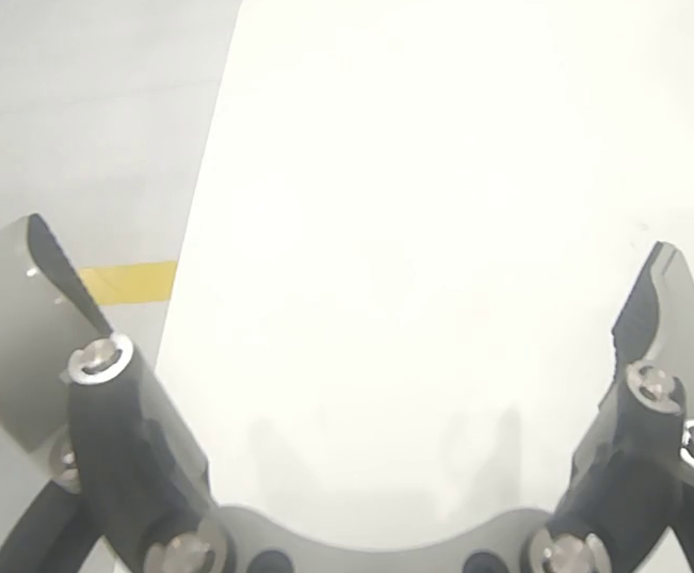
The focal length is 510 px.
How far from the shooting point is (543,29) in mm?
392

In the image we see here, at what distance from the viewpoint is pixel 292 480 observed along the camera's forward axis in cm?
27.8

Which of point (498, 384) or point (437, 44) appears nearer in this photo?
point (498, 384)

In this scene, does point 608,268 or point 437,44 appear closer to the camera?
point 608,268

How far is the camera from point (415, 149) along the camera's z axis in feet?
1.185

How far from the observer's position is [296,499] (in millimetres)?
274

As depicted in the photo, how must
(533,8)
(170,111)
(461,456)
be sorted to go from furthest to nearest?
1. (170,111)
2. (533,8)
3. (461,456)

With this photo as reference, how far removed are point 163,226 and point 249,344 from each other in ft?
3.530

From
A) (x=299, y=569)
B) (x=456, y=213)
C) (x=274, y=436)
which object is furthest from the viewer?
(x=456, y=213)

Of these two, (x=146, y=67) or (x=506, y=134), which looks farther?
(x=146, y=67)

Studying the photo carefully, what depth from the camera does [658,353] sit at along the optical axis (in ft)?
0.290

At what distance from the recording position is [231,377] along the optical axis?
31.4cm

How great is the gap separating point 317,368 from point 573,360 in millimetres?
141

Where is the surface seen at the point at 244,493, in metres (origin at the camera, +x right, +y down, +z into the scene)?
(-0.053, 0.107, 0.282)

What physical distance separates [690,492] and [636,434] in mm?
17

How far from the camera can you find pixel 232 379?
12.31 inches

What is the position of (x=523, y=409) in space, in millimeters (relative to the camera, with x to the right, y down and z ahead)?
(91, 63, 266)

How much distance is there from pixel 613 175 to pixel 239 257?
0.835 ft

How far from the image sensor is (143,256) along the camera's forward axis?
1.270 meters

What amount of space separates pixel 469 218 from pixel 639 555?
0.273 meters

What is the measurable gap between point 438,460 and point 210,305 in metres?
0.171

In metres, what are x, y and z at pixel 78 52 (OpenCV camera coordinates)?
(-0.972, -0.835, 1.790)

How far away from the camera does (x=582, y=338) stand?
0.274 meters
